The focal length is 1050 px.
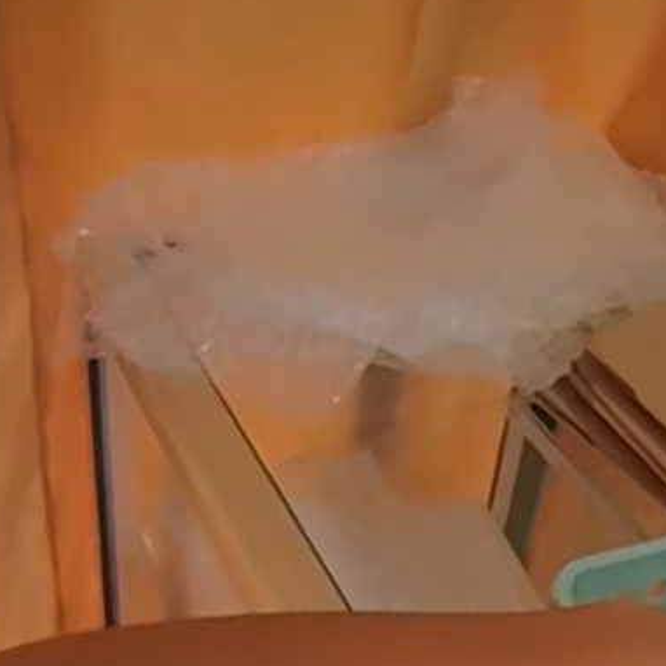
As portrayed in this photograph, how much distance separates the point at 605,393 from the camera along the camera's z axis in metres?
0.498

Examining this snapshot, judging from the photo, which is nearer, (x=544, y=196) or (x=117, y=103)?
(x=117, y=103)

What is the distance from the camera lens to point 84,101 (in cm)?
57.3

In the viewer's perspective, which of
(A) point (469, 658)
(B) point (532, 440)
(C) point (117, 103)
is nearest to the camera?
(A) point (469, 658)

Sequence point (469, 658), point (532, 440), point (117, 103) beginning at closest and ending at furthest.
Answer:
point (469, 658), point (117, 103), point (532, 440)

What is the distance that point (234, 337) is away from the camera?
0.537 metres

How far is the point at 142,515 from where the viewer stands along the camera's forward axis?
74.9 cm

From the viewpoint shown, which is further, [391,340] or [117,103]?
[117,103]

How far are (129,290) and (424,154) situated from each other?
207mm

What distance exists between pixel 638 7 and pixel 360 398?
13.82 inches

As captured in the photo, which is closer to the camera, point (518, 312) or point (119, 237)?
point (518, 312)

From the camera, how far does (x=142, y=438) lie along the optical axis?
2.336 feet

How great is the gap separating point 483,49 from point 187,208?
0.710ft

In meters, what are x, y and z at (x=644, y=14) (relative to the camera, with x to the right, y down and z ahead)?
(0.211, -0.215, 0.685)

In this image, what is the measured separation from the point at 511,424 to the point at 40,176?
46.3cm

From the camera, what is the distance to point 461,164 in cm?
65.4

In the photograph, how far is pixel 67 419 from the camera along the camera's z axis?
0.664 metres

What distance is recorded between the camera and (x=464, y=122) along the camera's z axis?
2.141ft

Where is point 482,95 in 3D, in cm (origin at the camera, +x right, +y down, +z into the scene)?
(9.4, -15.1, 65.0)

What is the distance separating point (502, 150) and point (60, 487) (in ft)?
1.171

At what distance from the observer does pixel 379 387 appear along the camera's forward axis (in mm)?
818

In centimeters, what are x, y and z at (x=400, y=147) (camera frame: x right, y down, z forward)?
(4.2, -11.7, 65.4)

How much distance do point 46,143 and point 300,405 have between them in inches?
7.96
